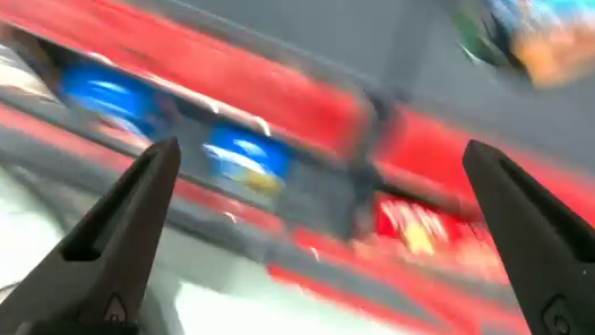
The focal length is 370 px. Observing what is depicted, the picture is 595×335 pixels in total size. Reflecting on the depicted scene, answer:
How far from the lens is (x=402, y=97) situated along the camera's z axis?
21.0 centimetres

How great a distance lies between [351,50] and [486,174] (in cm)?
12.8

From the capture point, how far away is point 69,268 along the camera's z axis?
73 millimetres

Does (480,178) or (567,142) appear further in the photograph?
(567,142)

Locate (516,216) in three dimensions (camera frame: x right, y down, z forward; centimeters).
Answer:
(5.6, 1.3, 9.5)

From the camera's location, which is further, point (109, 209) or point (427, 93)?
point (427, 93)

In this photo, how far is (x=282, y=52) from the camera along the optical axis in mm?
204

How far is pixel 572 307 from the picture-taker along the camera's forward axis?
2.98 inches

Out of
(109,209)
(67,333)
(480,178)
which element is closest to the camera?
(67,333)

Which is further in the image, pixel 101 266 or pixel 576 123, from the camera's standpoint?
pixel 576 123

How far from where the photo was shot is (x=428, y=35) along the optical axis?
0.224 meters

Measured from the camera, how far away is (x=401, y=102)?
210 mm

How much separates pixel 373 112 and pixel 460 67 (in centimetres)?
6.3

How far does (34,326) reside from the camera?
0.199ft

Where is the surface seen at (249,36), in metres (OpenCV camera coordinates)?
(-0.027, -0.073, 0.206)

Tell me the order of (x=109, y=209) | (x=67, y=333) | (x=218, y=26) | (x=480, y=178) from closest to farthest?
(x=67, y=333) → (x=109, y=209) → (x=480, y=178) → (x=218, y=26)

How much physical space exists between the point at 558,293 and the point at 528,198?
0.025m

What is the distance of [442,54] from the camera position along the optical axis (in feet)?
0.729

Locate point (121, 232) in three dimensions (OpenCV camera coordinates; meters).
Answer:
(-0.038, 0.014, 0.081)

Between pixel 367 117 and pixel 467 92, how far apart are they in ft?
0.206

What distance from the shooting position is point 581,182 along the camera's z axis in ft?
0.702

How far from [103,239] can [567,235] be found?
10.6 cm

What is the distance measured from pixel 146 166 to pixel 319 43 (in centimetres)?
14.0
